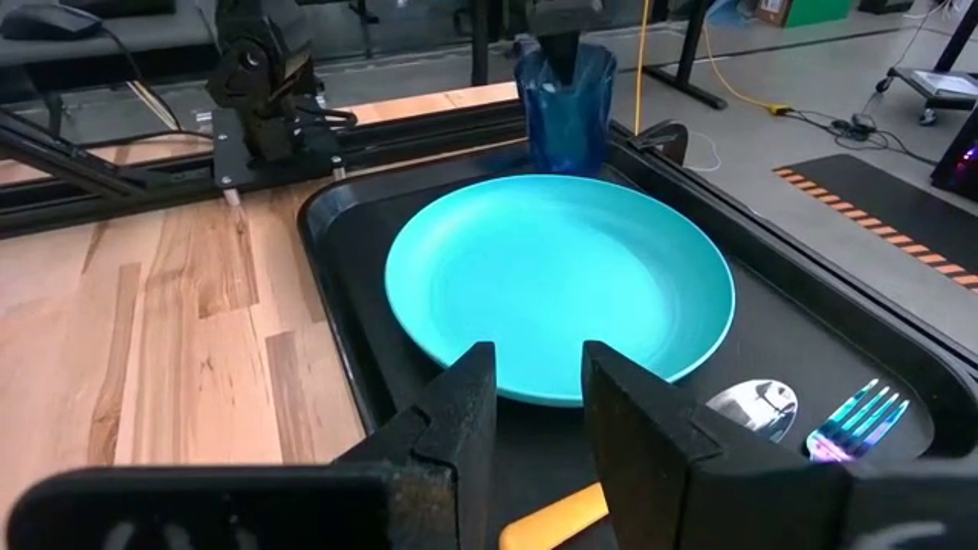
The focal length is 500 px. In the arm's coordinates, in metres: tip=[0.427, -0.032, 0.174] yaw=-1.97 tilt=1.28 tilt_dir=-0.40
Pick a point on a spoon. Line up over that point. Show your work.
Spoon: pixel (758, 402)
Where the gripper would land: below the image
Offset right in the image ≈ 0.143 m
Offset up in the image ≈ 0.112 m
Image right, in the arm's axes = (cos(yaw), sin(yaw)) = (cos(-1.97), sin(-1.97)) = (-0.389, -0.921)
Image up, in the arm's axes = (-sin(yaw), cos(yaw)) = (0.921, -0.389)
Move = offset right × image right + offset up × image up = 0.143 × (-0.389, -0.921) + 0.112 × (0.921, -0.389) = (0.048, -0.175) m
New position = tip + move = (0.427, -0.032) + (0.048, -0.175) = (0.475, -0.207) m
Distance to move = √(0.048² + (-0.175)²) = 0.181 m
Lined up already (within 0.02 m)? 0.181 ≥ 0.02, so no
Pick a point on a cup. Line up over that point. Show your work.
Cup: pixel (569, 107)
Where the gripper would land: below the image
Offset right in the image ≈ 0.055 m
Offset up in the image ≈ 0.386 m
Image right, in the arm's axes = (cos(yaw), sin(yaw)) = (cos(-1.97), sin(-1.97)) = (-0.389, -0.921)
Image up, in the arm's axes = (-sin(yaw), cos(yaw)) = (0.921, -0.389)
Move = offset right × image right + offset up × image up = 0.055 × (-0.389, -0.921) + 0.386 × (0.921, -0.389) = (0.334, -0.201) m
New position = tip + move = (0.427, -0.032) + (0.334, -0.201) = (0.761, -0.233) m
Distance to move = √(0.334² + (-0.201)²) = 0.390 m
Lined up already (within 0.02 m)? 0.390 ≥ 0.02, so no
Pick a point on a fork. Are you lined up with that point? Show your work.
Fork: pixel (836, 443)
Where the gripper would land: below the image
Offset right in the image ≈ 0.189 m
Offset up in the image ≈ 0.097 m
Image right, in the arm's axes = (cos(yaw), sin(yaw)) = (cos(-1.97), sin(-1.97)) = (-0.389, -0.921)
Image up, in the arm's axes = (-sin(yaw), cos(yaw)) = (0.921, -0.389)
Move = offset right × image right + offset up × image up = 0.189 × (-0.389, -0.921) + 0.097 × (0.921, -0.389) = (0.016, -0.212) m
New position = tip + move = (0.427, -0.032) + (0.016, -0.212) = (0.443, -0.244) m
Distance to move = √(0.016² + (-0.212)²) = 0.213 m
Lined up (within 0.02 m)? 0.213 ≥ 0.02, so no
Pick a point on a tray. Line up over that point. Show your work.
Tray: pixel (819, 336)
Where the gripper would land: below the image
Offset right in the image ≈ 0.227 m
Offset up in the image ≈ 0.188 m
Image right, in the arm's axes = (cos(yaw), sin(yaw)) = (cos(-1.97), sin(-1.97)) = (-0.389, -0.921)
Image up, in the arm's axes = (-sin(yaw), cos(yaw)) = (0.921, -0.389)
Move = offset right × image right + offset up × image up = 0.227 × (-0.389, -0.921) + 0.188 × (0.921, -0.389) = (0.085, -0.282) m
New position = tip + move = (0.427, -0.032) + (0.085, -0.282) = (0.512, -0.314) m
Distance to move = √(0.085² + (-0.282)²) = 0.295 m
Lined up already (within 0.02 m)? 0.295 ≥ 0.02, so no
